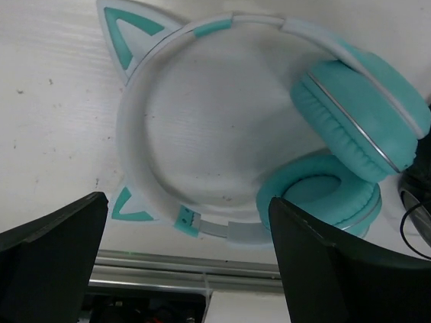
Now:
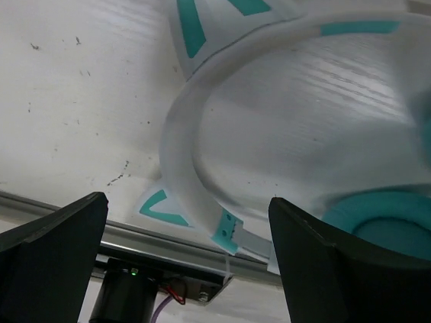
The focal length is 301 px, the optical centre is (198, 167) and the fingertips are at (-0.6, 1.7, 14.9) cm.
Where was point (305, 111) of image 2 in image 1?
[217, 103]
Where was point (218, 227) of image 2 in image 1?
[178, 216]
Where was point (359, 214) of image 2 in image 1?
[285, 182]
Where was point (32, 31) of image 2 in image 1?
[19, 80]
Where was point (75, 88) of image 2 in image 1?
[50, 120]
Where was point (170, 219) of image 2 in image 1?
[138, 218]
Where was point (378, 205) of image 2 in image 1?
[296, 170]
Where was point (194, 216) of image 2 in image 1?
[157, 208]
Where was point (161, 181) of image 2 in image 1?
[124, 180]
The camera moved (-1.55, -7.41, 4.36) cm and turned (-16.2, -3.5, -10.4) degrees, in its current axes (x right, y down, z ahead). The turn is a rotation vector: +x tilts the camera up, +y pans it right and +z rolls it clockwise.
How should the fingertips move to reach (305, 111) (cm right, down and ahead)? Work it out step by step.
In image 1: (217, 103)
Lens distortion: small
With the camera's turn undone = (217, 103) rotated by (16.2, 3.5, 10.4) degrees = (260, 12)
Disparity in y = 12 − 111 = -99 px
Pixels from centre = 12 − 167 = -155 px
Depth = (focal length × move down − pixels from centre × move ahead) ÷ disparity = (301 × (-7.41) − (-155) × 4.36) ÷ (-99) = (-2230.41 − (-675.8)) ÷ (-99) = -1554.61 ÷ (-99) = 15.7 cm
Right of the camera = (x − centre x) × depth ÷ focal length = (305 − 198) × 15.7 ÷ 301 = 5.6 cm
Down from the camera = (y − centre y) × depth ÷ focal length = (111 − 167) × 15.7 ÷ 301 = -2.9 cm
From the fingertips = (right, down, depth) − fingertips = (5.6, -2.9, 15.7) − (-0.6, 1.7, 14.9) = (6.2, -4.6, 0.8) cm
Is that point where the fingertips would close? no
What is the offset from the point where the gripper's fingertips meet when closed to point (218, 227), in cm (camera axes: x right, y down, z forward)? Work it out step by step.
In image 1: (178, 216)
Lens distortion: small
With the camera's turn undone = (178, 216) rotated by (16.2, 3.5, 10.4) degrees = (196, 128)
Disparity in y = 128 − 227 = -99 px
Pixels from centre = 128 − 167 = -39 px
Depth = (focal length × move down − pixels from centre × move ahead) ÷ disparity = (301 × (-7.41) − (-39) × 4.36) ÷ (-99) = (-2230.41 − (-170.04)) ÷ (-99) = -2060.37 ÷ (-99) = 20.8 cm
Right of the camera = (x − centre x) × depth ÷ focal length = (218 − 198) × 20.8 ÷ 301 = 1.4 cm
Down from the camera = (y − centre y) × depth ÷ focal length = (227 − 167) × 20.8 ÷ 301 = 4.1 cm
From the fingertips = (right, down, depth) − fingertips = (1.4, 4.1, 20.8) − (-0.6, 1.7, 14.9) = (2.0, 2.4, 5.9) cm
Is that point where the fingertips would close? no
